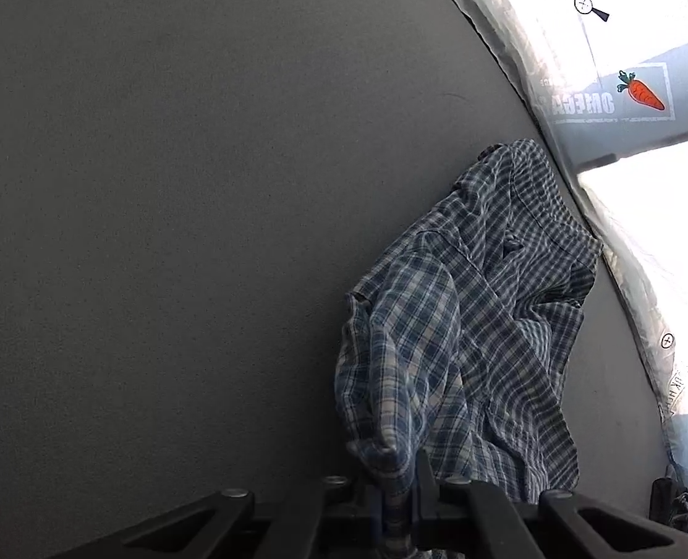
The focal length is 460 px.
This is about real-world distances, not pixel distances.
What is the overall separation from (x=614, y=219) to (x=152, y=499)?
68.5cm

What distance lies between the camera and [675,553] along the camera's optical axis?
0.169ft

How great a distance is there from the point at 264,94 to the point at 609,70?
470mm

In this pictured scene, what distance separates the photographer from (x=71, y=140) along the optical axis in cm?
22.5

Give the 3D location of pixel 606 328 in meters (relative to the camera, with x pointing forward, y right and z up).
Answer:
(0.603, 0.385, -0.063)

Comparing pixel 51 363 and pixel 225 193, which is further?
pixel 225 193

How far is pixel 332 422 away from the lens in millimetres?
287

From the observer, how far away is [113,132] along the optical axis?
9.53 inches

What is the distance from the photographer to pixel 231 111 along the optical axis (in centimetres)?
29.6

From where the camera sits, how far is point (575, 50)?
521mm

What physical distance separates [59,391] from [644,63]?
2.233ft

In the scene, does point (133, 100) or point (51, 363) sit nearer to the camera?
point (51, 363)

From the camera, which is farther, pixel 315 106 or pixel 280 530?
pixel 315 106

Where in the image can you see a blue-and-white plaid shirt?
[462,322]

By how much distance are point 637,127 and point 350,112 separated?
1.387 feet

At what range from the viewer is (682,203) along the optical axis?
0.528m

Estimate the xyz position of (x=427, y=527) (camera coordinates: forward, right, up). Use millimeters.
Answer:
(91, 18, -55)

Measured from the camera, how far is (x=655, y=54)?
1.461 feet
